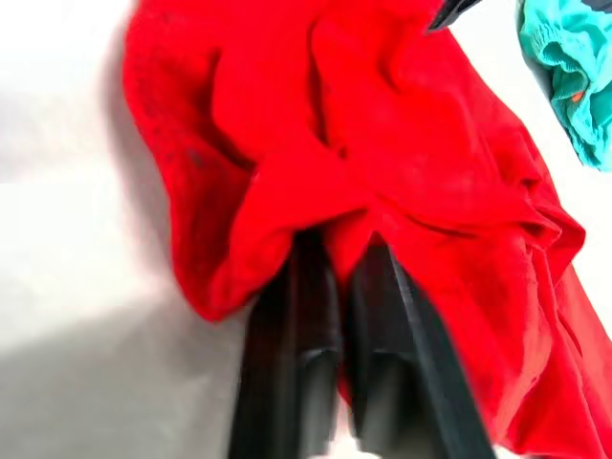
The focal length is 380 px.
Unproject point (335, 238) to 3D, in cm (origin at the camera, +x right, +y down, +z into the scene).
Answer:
(0.5, 0.2, 7.0)

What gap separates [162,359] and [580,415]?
0.543 feet

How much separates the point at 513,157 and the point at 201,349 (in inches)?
8.42

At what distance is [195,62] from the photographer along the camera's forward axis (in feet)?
0.301

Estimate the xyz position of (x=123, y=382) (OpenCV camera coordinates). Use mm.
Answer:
(-35, 30, 71)

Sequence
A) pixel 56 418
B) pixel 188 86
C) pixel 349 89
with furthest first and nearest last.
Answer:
pixel 349 89
pixel 188 86
pixel 56 418

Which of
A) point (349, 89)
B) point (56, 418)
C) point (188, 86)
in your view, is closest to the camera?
point (56, 418)

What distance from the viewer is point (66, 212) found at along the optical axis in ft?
0.238

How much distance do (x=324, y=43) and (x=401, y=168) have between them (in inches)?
1.97

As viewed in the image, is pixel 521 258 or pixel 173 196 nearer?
pixel 173 196

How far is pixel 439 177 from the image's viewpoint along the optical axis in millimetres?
140

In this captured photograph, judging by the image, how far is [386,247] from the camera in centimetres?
7.2

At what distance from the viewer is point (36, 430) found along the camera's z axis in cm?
6.2

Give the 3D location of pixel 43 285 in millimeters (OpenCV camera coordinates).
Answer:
(-48, 11, 67)

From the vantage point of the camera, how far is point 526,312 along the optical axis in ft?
0.373

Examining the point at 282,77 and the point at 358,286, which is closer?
the point at 358,286

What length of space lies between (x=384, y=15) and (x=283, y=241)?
0.116 meters

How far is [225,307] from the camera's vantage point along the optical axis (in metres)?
0.076

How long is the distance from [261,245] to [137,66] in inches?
2.14

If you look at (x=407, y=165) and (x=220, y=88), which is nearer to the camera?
(x=220, y=88)

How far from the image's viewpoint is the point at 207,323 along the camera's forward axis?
7.9 cm

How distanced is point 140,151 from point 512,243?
123 mm

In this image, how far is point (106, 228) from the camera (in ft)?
0.248
